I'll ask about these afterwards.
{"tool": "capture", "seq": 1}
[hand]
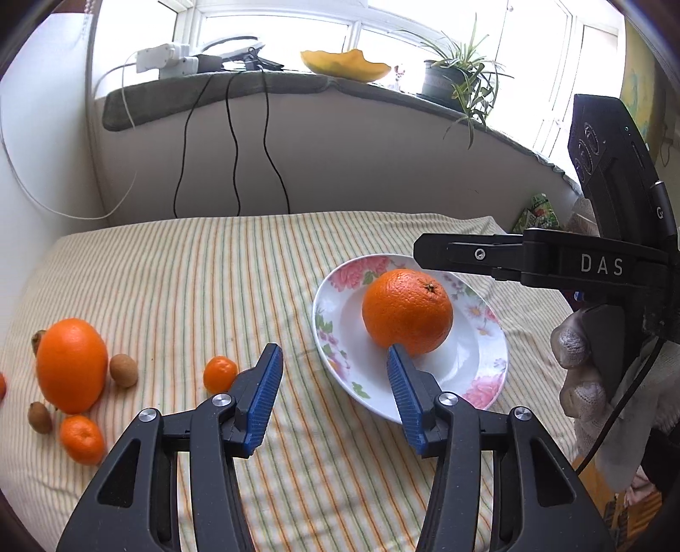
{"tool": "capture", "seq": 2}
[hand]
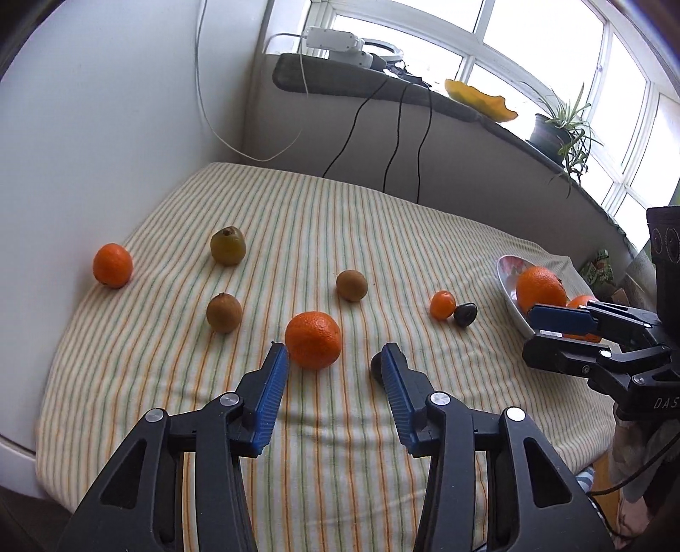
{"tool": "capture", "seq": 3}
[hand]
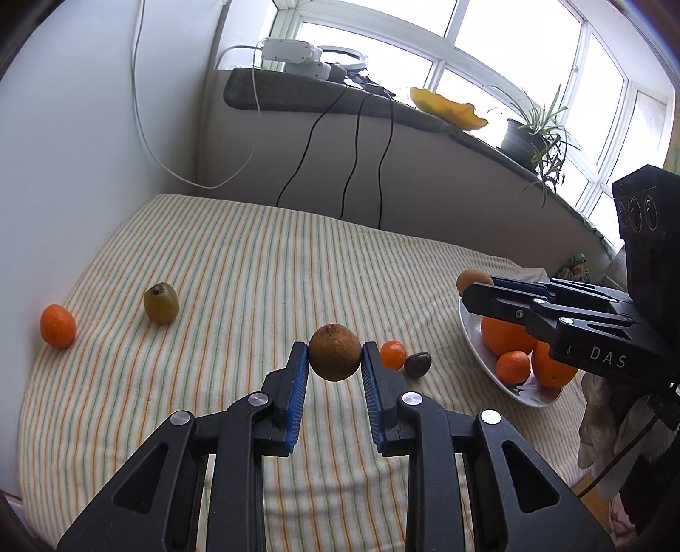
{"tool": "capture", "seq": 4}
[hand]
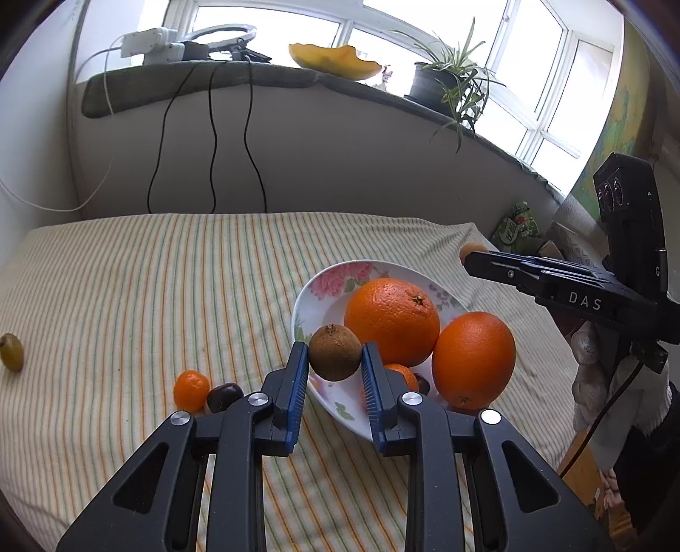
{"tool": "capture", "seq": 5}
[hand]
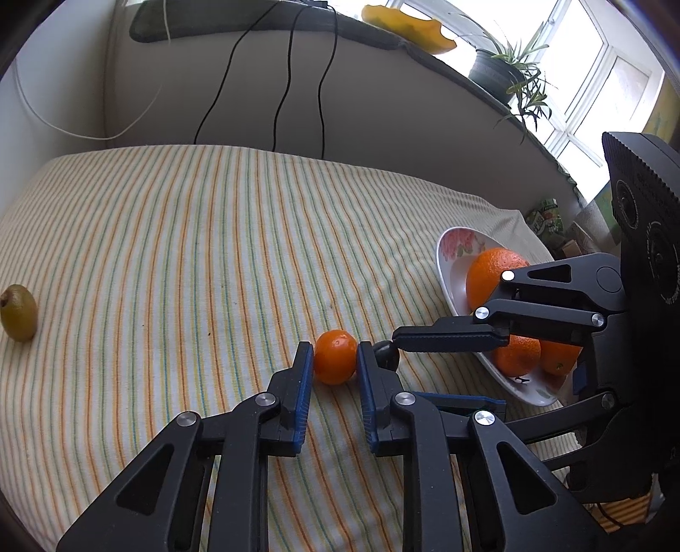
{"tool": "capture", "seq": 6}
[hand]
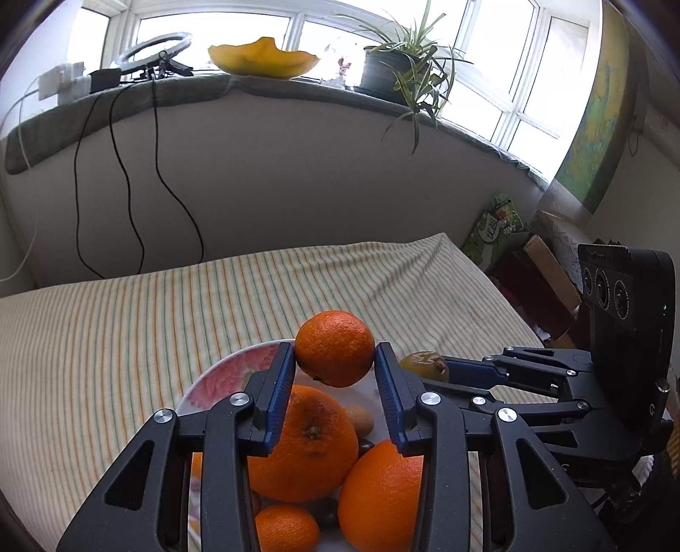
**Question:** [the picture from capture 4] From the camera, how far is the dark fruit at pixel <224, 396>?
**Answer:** Approx. 5.5 in.

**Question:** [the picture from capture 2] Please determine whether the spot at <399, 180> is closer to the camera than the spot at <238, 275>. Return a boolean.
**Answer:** False

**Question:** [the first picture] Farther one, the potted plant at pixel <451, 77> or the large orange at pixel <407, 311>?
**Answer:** The potted plant.

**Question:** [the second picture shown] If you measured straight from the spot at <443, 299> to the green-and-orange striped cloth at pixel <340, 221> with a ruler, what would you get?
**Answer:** Approx. 6.0 in.

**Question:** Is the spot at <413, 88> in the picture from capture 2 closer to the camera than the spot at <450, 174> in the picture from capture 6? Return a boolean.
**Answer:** True

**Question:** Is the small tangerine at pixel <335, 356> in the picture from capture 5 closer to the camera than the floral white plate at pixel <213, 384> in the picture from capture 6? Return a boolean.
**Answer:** True

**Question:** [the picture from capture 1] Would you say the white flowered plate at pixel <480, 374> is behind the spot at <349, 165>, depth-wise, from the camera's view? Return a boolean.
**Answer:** False

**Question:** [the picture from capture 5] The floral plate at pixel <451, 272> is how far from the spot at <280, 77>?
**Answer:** Approx. 13.9 in.

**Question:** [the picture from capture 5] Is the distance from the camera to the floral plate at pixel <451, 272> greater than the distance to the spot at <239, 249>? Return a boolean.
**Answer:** True

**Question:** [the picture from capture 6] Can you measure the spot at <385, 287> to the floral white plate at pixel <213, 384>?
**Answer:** Approx. 8.5 in.

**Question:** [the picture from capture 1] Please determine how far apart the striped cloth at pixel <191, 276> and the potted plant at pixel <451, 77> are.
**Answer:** Approx. 22.5 in.

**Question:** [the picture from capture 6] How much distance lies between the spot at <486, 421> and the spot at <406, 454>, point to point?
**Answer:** Approx. 1.1 in.

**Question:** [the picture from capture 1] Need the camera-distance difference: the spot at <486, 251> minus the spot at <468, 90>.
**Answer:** Approx. -9.8 in.

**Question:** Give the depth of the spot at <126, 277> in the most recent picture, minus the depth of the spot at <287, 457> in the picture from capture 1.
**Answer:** 3.0 in.

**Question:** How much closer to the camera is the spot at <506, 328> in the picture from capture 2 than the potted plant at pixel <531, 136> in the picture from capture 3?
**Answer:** 7.1 in.

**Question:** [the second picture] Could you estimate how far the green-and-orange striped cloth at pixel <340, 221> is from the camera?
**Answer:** Approx. 12.1 in.

